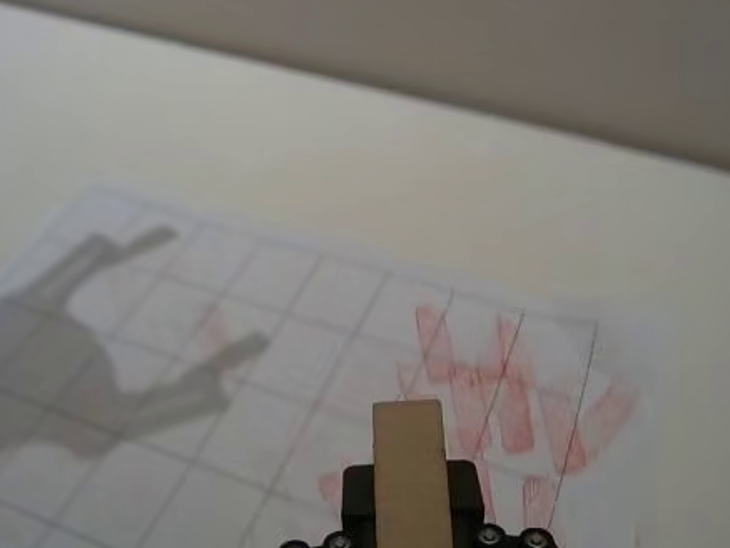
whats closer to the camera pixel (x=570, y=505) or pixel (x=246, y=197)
Pixel (x=570, y=505).
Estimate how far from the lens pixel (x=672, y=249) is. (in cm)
33.1 centimeters.
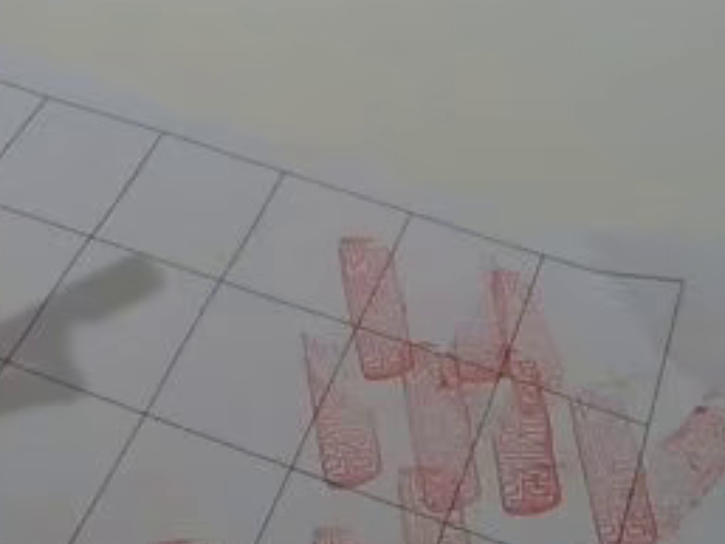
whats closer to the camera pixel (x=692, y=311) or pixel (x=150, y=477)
Pixel (x=150, y=477).
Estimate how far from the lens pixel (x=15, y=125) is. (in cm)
27.4 centimeters.
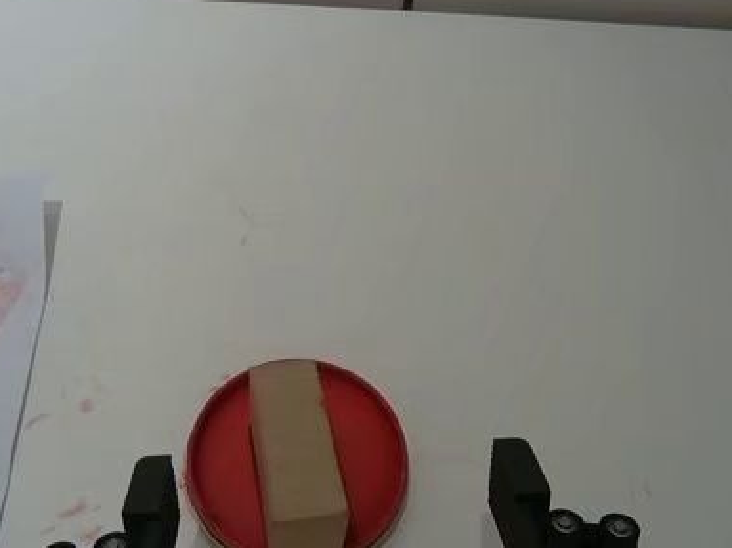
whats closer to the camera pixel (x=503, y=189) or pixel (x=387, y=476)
Pixel (x=387, y=476).
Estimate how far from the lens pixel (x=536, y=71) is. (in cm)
36.7 centimeters.
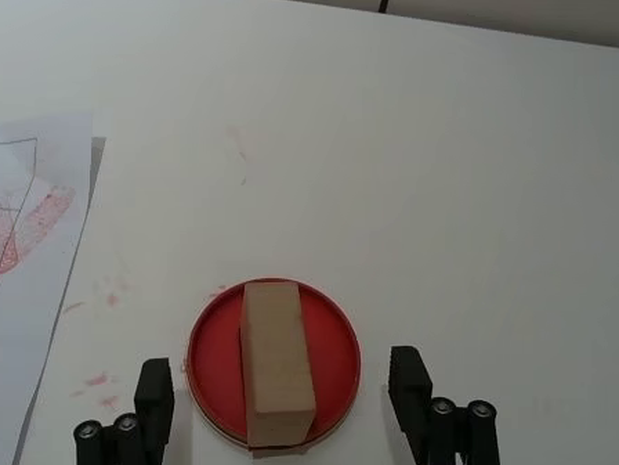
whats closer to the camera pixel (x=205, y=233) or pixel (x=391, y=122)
Pixel (x=205, y=233).
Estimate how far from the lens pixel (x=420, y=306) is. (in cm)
24.6 centimeters.
